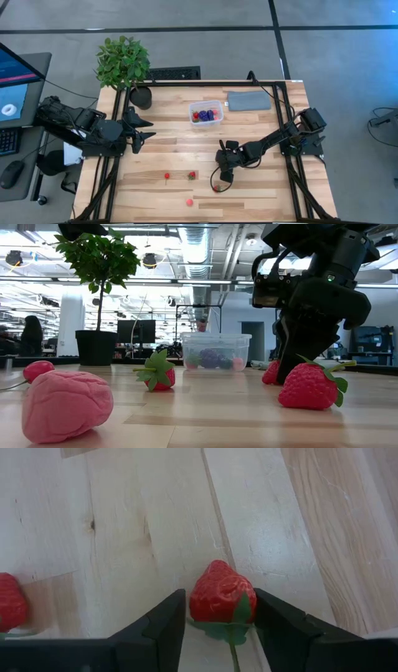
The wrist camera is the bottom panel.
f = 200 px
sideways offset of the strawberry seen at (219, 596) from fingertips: left 3 mm
